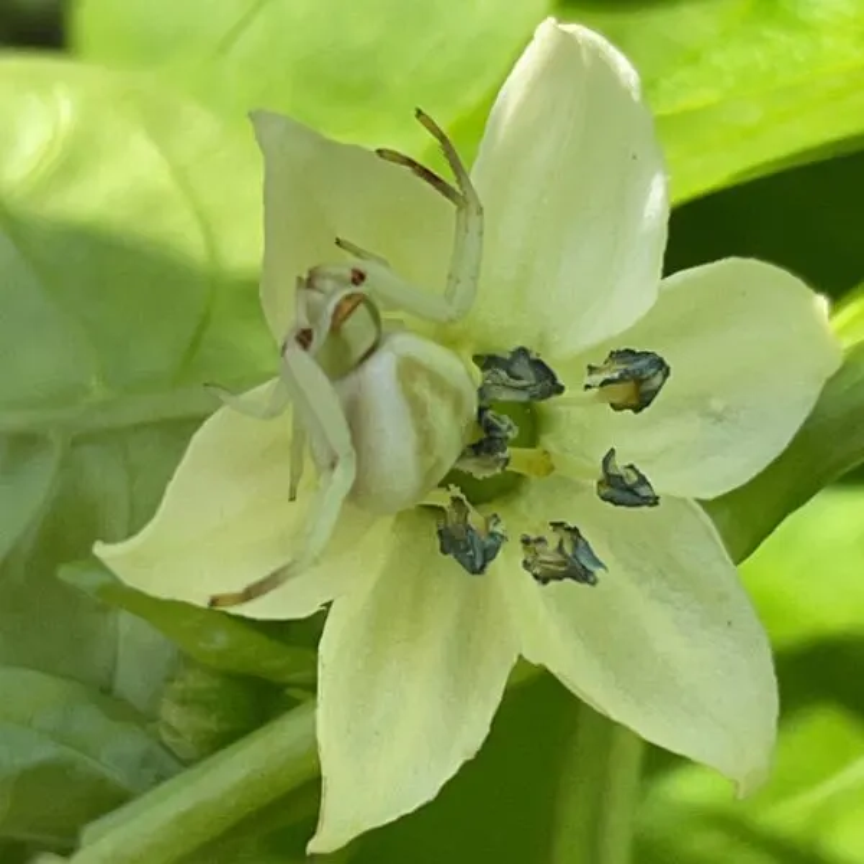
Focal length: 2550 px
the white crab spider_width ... 0.6 cm
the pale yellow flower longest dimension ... 2.4 cm
